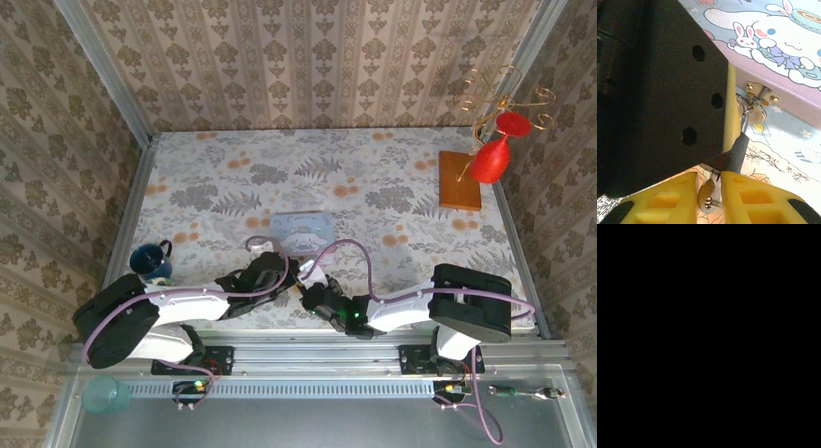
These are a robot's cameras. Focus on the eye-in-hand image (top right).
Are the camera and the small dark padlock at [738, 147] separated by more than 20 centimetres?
no

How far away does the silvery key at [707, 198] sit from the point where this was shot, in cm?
9 centimetres

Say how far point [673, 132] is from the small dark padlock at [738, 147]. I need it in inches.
2 inches

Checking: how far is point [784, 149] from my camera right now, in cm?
15 centimetres

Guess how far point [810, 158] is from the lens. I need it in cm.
15 centimetres

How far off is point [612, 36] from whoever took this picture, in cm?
4 centimetres

